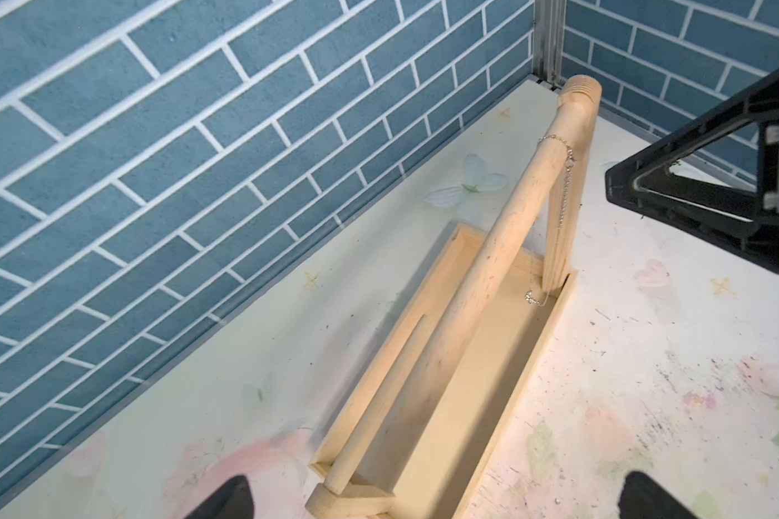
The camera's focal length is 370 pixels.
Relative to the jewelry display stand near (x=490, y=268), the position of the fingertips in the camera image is lower.
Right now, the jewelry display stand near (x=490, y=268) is 0.11 m from the gripper tips.
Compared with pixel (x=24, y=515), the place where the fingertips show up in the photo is higher.
